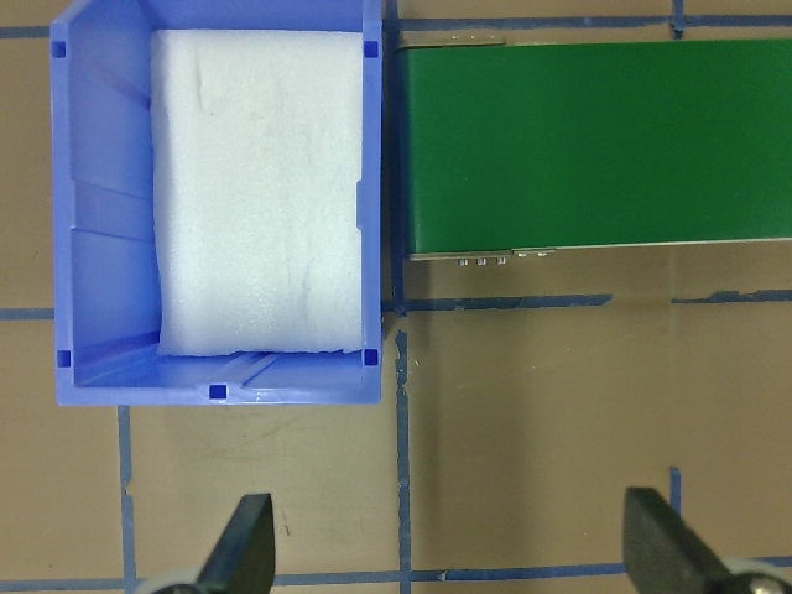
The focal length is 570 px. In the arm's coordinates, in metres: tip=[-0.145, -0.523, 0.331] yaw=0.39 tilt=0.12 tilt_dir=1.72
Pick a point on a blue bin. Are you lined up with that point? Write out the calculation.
Blue bin: pixel (108, 364)
Going straight down, the gripper lands at: (406, 368)
Error right in the picture ≈ -0.208 m
Error up in the picture ≈ 0.018 m
Picture right, in the arm's axes = (cos(yaw), sin(yaw)) = (cos(0.39), sin(0.39)) = (0.925, 0.380)
Picture up, in the arm's axes = (-sin(yaw), cos(yaw)) = (-0.380, 0.925)
Move = error right × picture right + error up × picture up = -0.208 × (0.925, 0.380) + 0.018 × (-0.380, 0.925) = (-0.199, -0.062) m
Target = tip + move = (-0.145, -0.523) + (-0.199, -0.062) = (-0.344, -0.585) m
Length of the move = √((-0.199)² + (-0.062)²) = 0.208 m
Lined up (within 0.02 m)? 0.208 ≥ 0.02, so no
